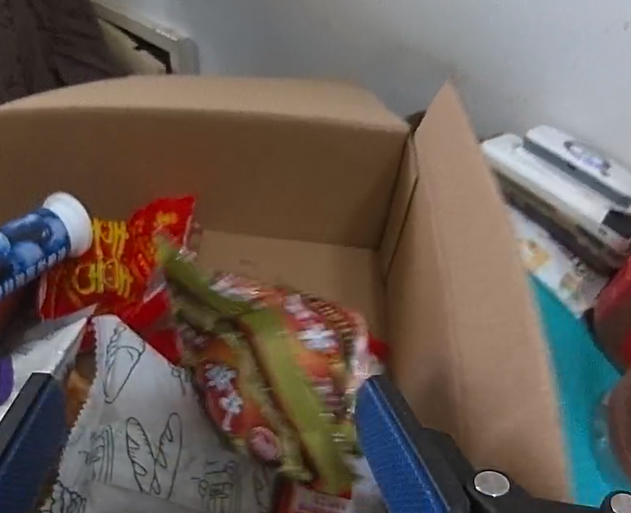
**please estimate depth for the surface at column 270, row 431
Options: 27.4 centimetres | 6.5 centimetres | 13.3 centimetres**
13.3 centimetres

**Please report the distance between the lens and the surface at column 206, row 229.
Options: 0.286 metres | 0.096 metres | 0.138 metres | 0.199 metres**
0.286 metres

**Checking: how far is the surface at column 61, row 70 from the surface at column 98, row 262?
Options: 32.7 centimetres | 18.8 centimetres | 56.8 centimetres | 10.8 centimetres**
56.8 centimetres

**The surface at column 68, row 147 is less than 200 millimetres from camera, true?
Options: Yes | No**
No

